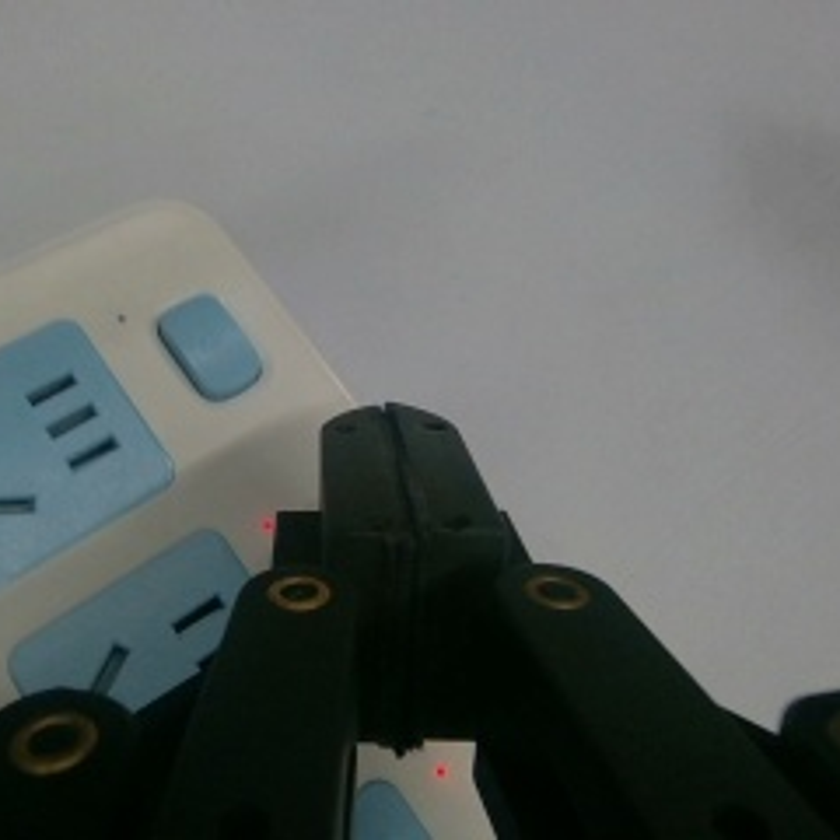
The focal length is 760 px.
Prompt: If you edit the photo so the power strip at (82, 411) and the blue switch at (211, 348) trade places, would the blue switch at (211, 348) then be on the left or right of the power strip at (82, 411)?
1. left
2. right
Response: 1

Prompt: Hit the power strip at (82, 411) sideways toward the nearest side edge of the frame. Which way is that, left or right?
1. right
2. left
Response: 2

